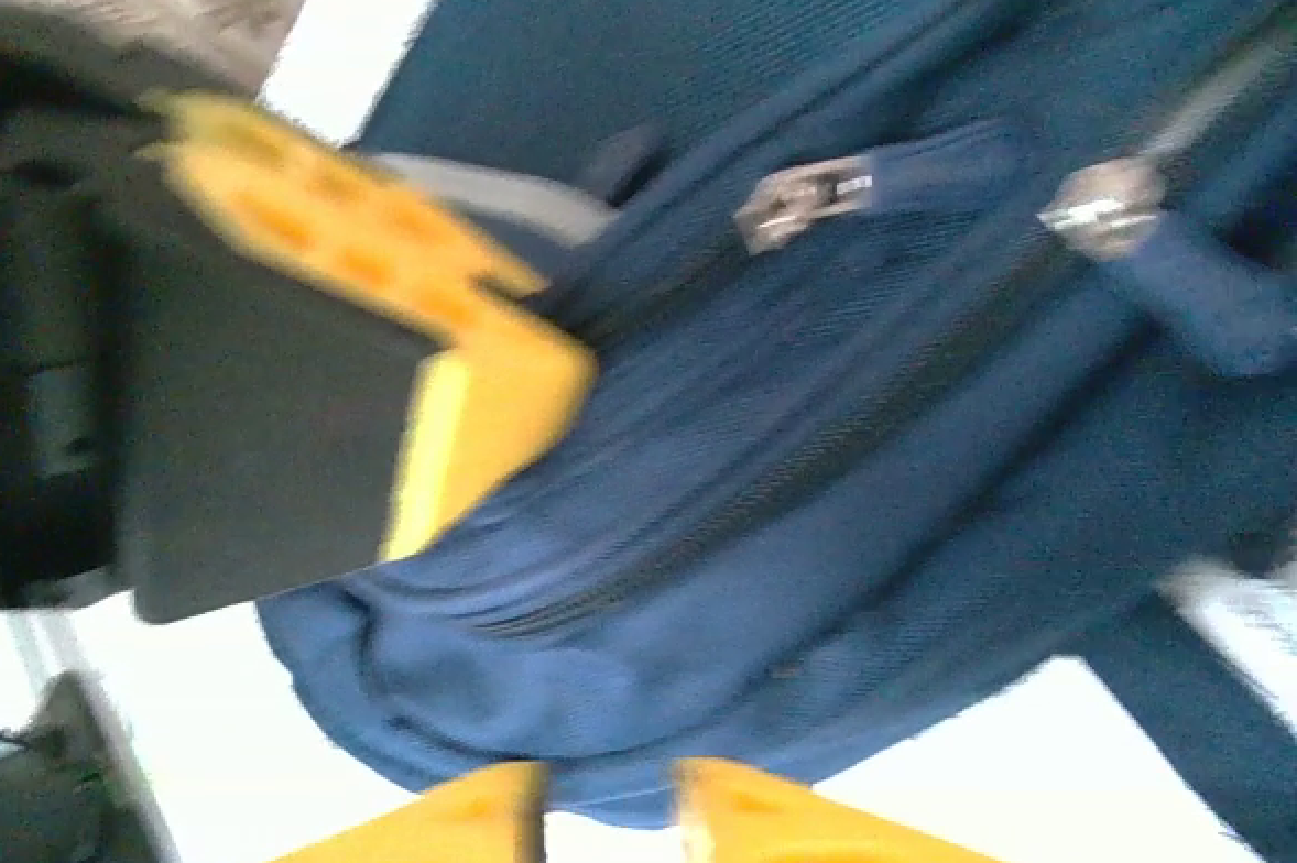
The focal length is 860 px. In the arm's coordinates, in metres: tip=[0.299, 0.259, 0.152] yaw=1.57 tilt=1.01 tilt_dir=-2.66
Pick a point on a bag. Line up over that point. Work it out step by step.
Bag: pixel (897, 450)
Going straight down, the gripper lands at: (967, 813)
Error right in the picture ≈ 0.026 m (as if seen from straight overhead; perspective puts the point's pixel left of the landing spot)
Error up in the picture ≈ 0.050 m
Picture right, in the arm's axes = (cos(yaw), sin(yaw)) = (cos(1.57), sin(1.57)) = (0.001, 1.000)
Picture up, in the arm's axes = (-sin(yaw), cos(yaw)) = (-1.000, 0.001)
Move = error right × picture right + error up × picture up = 0.026 × (0.001, 1.000) + 0.050 × (-1.000, 0.001) = (-0.050, 0.026) m
Target = tip + move = (0.299, 0.259) + (-0.050, 0.026) = (0.249, 0.285) m
Distance to move = √((-0.050)² + 0.026²) = 0.056 m
Already lined up (within 0.02 m)? 0.056 ≥ 0.02, so no
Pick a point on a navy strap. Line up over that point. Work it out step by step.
Navy strap: pixel (1212, 725)
Going straight down, the gripper lands at: (967, 813)
Error right in the picture ≈ 0.052 m
Error up in the picture ≈ 0.015 m
Picture right, in the arm's axes = (cos(yaw), sin(yaw)) = (cos(1.57), sin(1.57)) = (0.001, 1.000)
Picture up, in the arm's axes = (-sin(yaw), cos(yaw)) = (-1.000, 0.001)
Move = error right × picture right + error up × picture up = 0.052 × (0.001, 1.000) + 0.015 × (-1.000, 0.001) = (-0.015, 0.052) m
Target = tip + move = (0.299, 0.259) + (-0.015, 0.052) = (0.284, 0.311) m
Distance to move = √((-0.015)² + 0.052²) = 0.054 m
Already lined up (within 0.02 m)? 0.054 ≥ 0.02, so no
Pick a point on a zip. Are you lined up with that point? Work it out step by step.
Zip: pixel (1236, 89)
Going straight down, the gripper lands at: (967, 813)
Error right in the picture ≈ 0.080 m
Error up in the picture ≈ 0.093 m
Picture right, in the arm's axes = (cos(yaw), sin(yaw)) = (cos(1.57), sin(1.57)) = (0.001, 1.000)
Picture up, in the arm's axes = (-sin(yaw), cos(yaw)) = (-1.000, 0.001)
Move = error right × picture right + error up × picture up = 0.080 × (0.001, 1.000) + 0.093 × (-1.000, 0.001) = (-0.093, 0.080) m
Target = tip + move = (0.299, 0.259) + (-0.093, 0.080) = (0.206, 0.339) m
Distance to move = √((-0.093)² + 0.080²) = 0.123 m
Lined up (within 0.02 m)? 0.123 ≥ 0.02, so no
